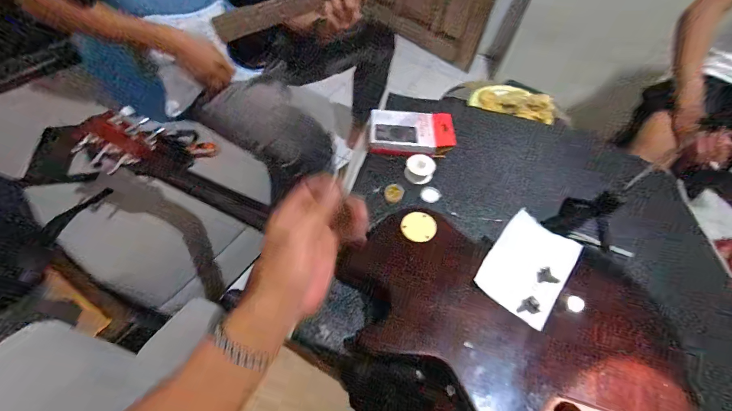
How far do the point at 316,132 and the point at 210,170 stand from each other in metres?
0.297

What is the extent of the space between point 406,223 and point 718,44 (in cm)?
128.0

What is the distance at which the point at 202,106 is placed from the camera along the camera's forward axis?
0.862 m

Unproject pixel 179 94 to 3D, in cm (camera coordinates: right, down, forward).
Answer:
(-49.6, -29.6, 84.9)

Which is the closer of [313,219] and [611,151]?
[313,219]

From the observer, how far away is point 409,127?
0.673m

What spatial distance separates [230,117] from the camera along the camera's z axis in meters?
0.869

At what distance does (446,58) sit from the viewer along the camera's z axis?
1.893 metres

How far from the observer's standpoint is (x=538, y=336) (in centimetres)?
40.5

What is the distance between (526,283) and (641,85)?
3.239ft

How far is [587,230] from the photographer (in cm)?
55.6

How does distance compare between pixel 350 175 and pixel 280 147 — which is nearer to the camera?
pixel 350 175

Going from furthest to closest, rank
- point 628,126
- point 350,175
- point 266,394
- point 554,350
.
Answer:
point 628,126
point 350,175
point 266,394
point 554,350

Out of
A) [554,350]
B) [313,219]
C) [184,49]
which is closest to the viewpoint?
[313,219]

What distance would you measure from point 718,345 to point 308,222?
857 millimetres

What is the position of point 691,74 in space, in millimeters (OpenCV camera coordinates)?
(875, -353, 855)

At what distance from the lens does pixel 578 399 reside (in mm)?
370

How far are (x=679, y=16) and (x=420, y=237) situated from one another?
1.089 m

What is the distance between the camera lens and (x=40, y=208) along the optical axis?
2.220 ft

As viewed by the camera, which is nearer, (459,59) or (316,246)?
(316,246)

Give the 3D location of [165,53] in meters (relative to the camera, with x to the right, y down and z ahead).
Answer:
(-0.497, -0.378, 0.790)

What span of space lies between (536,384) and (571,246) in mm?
204

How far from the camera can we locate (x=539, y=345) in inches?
15.78
